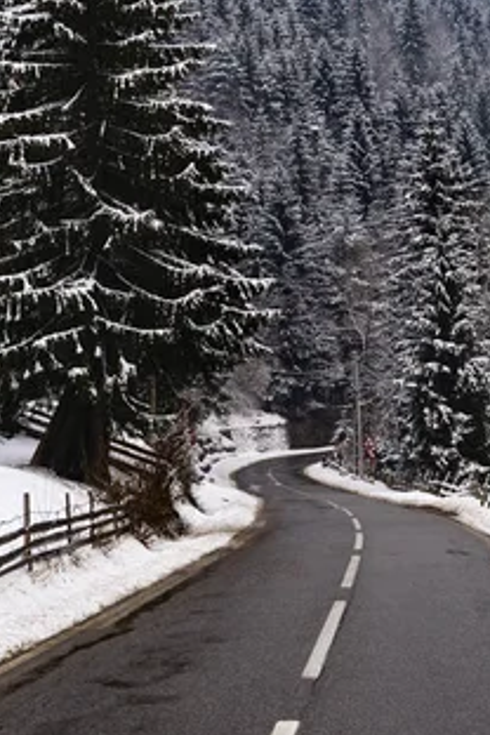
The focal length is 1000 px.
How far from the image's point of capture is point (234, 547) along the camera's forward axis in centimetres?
2086

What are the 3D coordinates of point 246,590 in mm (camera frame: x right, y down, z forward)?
(35, 2971, 13785)

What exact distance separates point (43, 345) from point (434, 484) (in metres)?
24.1

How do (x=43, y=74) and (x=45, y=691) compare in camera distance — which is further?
(x=43, y=74)

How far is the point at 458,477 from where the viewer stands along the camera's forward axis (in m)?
40.1

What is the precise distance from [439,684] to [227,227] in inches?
707

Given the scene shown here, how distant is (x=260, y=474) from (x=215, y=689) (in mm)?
56957

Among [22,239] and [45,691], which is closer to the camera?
[45,691]

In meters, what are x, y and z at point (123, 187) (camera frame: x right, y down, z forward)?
(-2.73, -4.08, 22.71)

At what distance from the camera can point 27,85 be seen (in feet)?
72.8

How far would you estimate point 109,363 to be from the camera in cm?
2202

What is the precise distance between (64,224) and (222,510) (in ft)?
48.0

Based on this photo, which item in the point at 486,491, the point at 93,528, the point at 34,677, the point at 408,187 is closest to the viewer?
the point at 34,677

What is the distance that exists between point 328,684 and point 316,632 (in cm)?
223

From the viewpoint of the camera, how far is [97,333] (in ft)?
70.5

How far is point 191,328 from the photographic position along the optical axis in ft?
75.2

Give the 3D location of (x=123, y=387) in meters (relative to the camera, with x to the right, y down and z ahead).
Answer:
(-2.53, 0.40, 21.53)

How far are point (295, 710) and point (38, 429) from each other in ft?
83.9

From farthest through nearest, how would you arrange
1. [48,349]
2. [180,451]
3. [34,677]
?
[180,451] > [48,349] > [34,677]

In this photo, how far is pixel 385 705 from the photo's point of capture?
7344 millimetres

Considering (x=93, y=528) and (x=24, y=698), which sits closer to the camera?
(x=24, y=698)

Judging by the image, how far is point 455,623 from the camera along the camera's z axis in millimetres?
10808

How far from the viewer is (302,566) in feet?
53.8
